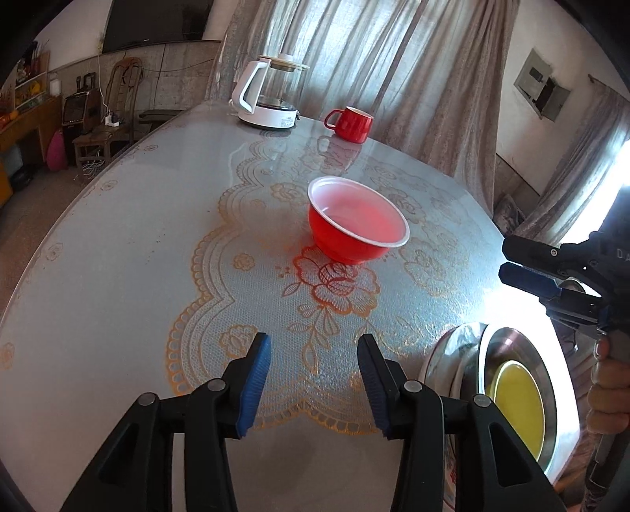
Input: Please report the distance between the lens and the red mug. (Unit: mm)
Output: 522
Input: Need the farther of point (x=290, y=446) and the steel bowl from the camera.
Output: steel bowl
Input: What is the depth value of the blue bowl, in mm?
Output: no blue bowl in this image
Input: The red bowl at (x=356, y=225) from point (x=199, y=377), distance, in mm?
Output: 238
